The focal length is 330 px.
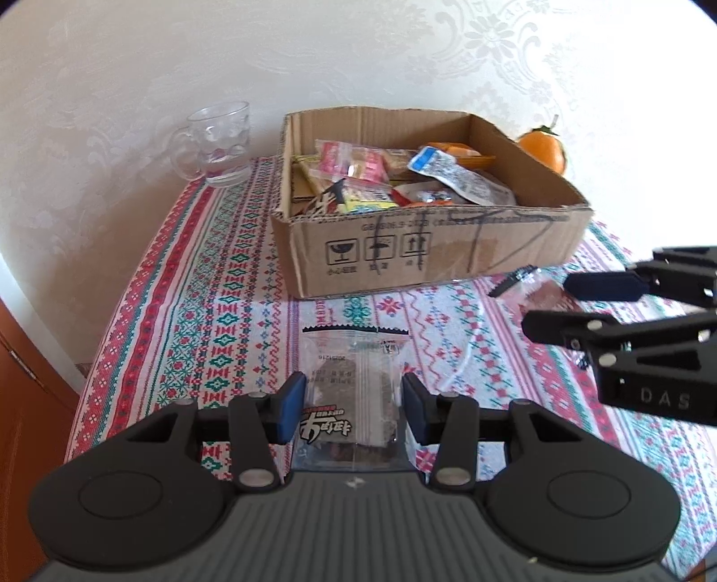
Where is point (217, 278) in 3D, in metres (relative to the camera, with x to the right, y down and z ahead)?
(-0.111, -0.017, 0.255)

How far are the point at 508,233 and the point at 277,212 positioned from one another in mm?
159

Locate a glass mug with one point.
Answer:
(220,143)

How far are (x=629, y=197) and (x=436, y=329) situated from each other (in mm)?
693

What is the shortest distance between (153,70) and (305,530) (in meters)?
0.51

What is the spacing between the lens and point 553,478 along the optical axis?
51 millimetres

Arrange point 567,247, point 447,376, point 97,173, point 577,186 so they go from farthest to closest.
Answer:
point 577,186, point 97,173, point 567,247, point 447,376

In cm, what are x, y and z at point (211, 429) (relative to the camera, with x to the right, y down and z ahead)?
(-4.1, 3.7, 8.4)

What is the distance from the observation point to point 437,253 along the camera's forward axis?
22.4 centimetres

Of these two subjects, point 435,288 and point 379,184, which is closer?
point 435,288

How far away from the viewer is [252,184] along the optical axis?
0.38 metres

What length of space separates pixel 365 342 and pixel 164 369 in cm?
14.3

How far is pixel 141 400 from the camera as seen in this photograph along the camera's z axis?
0.18m

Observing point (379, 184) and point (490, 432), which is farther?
point (379, 184)

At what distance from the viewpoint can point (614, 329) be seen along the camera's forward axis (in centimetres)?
10.5

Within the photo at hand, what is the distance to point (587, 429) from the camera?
163mm

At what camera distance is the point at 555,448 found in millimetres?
60

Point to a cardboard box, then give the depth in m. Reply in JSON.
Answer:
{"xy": [426, 251], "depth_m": 0.221}

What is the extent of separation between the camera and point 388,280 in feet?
0.77
